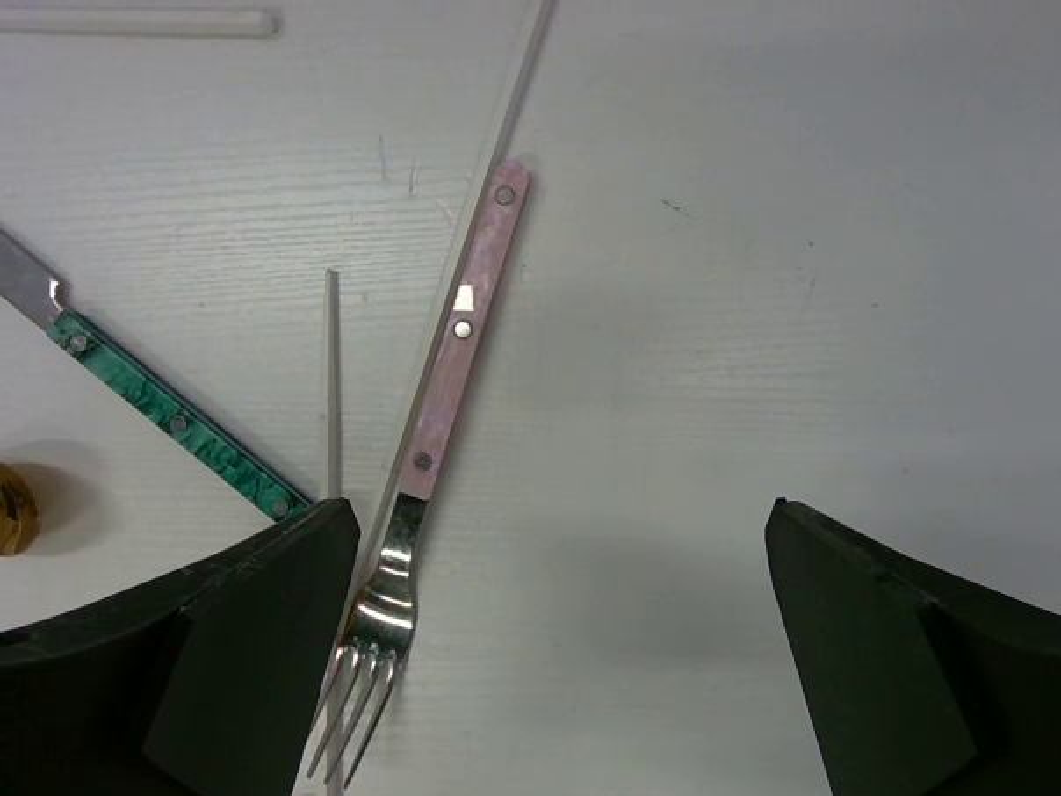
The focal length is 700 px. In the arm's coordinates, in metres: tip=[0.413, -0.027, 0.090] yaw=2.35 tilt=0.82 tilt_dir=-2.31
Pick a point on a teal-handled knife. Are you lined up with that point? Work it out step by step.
Teal-handled knife: pixel (28, 285)
Spot straight below the gripper: (576, 469)
Offset right in the image ≈ -0.198 m
Offset up in the image ≈ 0.066 m
Image right, in the arm's axes = (cos(yaw), sin(yaw)) = (cos(2.35), sin(2.35)) = (-0.703, 0.711)
Image up, in the arm's axes = (-sin(yaw), cos(yaw)) = (-0.711, -0.703)
Move = offset right × image right + offset up × image up = -0.198 × (-0.703, 0.711) + 0.066 × (-0.711, -0.703) = (0.092, -0.187) m
New position = tip + move = (0.413, -0.027) + (0.092, -0.187) = (0.505, -0.214) m
Distance to move = √(0.092² + (-0.187)²) = 0.208 m
Lined up (within 0.02 m)? 0.208 ≥ 0.02, so no
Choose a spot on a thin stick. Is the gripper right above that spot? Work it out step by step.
Thin stick: pixel (494, 148)
Spot straight below the gripper: (576, 469)
Offset right in the image ≈ -0.026 m
Offset up in the image ≈ 0.107 m
Image right, in the arm's axes = (cos(yaw), sin(yaw)) = (cos(2.35), sin(2.35)) = (-0.703, 0.711)
Image up, in the arm's axes = (-sin(yaw), cos(yaw)) = (-0.711, -0.703)
Move = offset right × image right + offset up × image up = -0.026 × (-0.703, 0.711) + 0.107 × (-0.711, -0.703) = (-0.058, -0.094) m
New position = tip + move = (0.413, -0.027) + (-0.058, -0.094) = (0.355, -0.121) m
Distance to move = √((-0.058)² + (-0.094)²) = 0.110 m
Lined up (within 0.02 m)? 0.110 ≥ 0.02, so no
